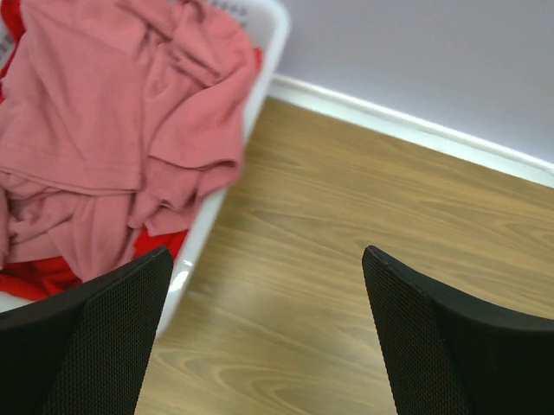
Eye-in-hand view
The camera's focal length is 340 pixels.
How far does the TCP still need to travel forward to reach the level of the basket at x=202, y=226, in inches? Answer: About 3.1 inches
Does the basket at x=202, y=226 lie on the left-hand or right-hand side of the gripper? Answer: Left
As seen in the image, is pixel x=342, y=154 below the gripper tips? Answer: No
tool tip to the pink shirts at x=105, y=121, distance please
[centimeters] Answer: About 19.7 centimeters
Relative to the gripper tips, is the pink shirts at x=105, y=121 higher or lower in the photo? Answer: Higher
